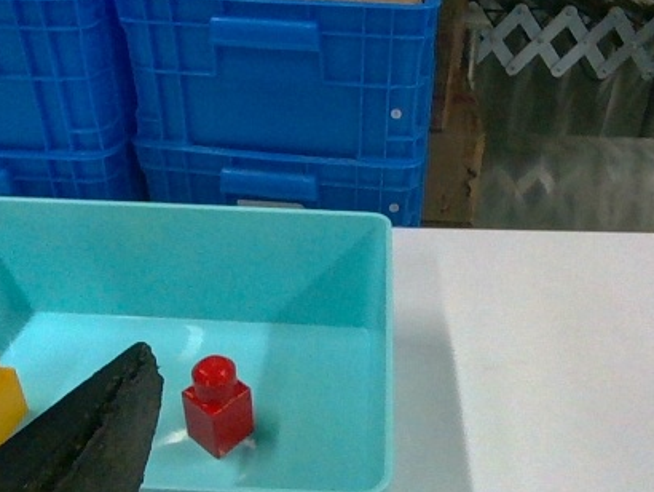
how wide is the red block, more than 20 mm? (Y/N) Y.
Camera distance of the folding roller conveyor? About 1477 mm.
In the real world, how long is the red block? About 60 mm.
